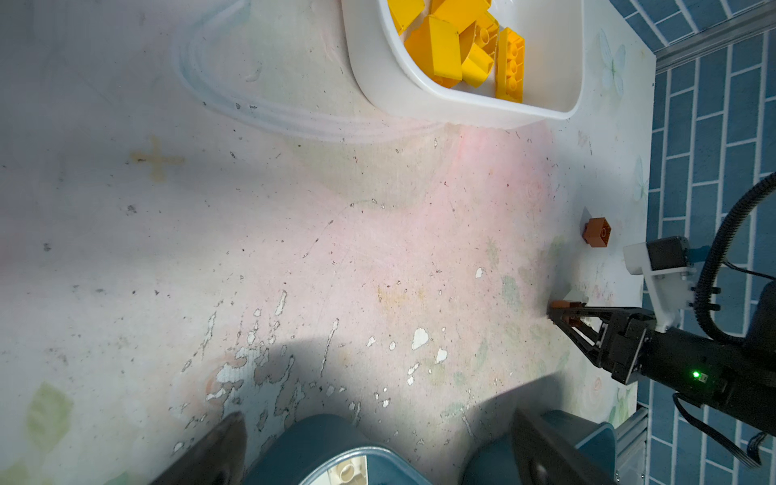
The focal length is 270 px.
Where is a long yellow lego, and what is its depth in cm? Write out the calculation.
Position in the image: (432, 46)
Opposite edges: (417, 29), (461, 70)
Size in pixels = √((461 − 417)² + (70 − 29)²) = 60 px
True size ≈ 4.6 cm
Depth = focal length × true size ÷ size in pixels = 270 × 4.6 ÷ 60 = 20.7 cm
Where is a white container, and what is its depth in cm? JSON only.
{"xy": [400, 89], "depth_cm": 18.3}
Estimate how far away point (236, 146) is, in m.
0.17
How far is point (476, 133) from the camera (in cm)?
29.0
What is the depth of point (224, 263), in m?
0.17
